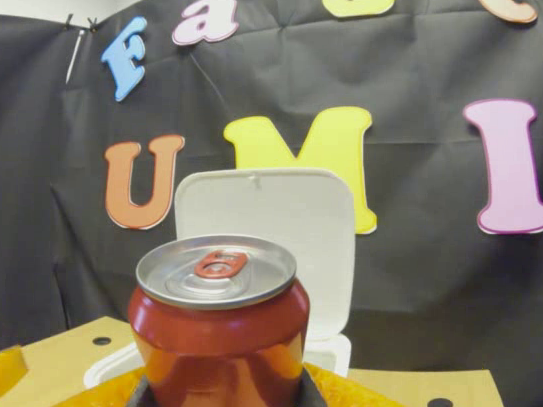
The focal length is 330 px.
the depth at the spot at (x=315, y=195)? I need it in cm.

29.5 cm.

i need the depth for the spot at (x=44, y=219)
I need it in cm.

98.1 cm.

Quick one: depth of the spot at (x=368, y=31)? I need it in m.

0.643 m.

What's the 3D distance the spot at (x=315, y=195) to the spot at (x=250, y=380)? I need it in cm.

22.5 cm.

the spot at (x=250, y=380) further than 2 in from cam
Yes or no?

Yes.

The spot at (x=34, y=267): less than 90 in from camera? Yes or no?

Yes.

